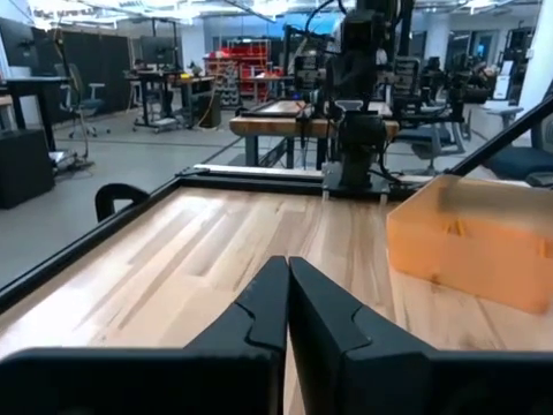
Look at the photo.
Q1. Depth check: which is nearer the camera, the point at (363,231) or the point at (111,90)? Answer in JSON.
A1. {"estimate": "point at (363,231)"}

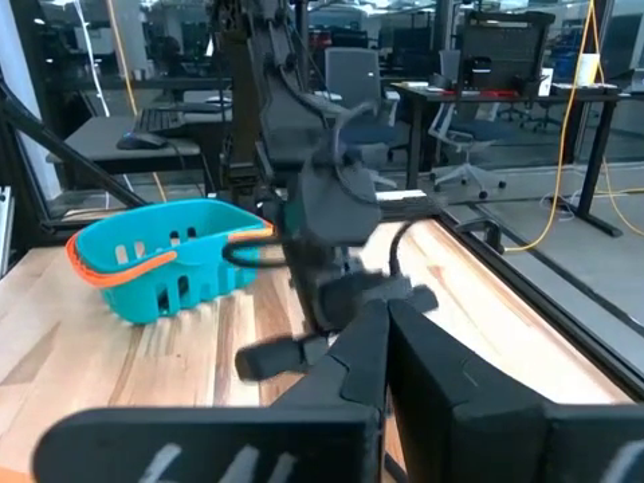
Q2. Depth check: which is nearer the camera, the point at (576,297) or the point at (612,231)? Answer in JSON.
A2. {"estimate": "point at (576,297)"}

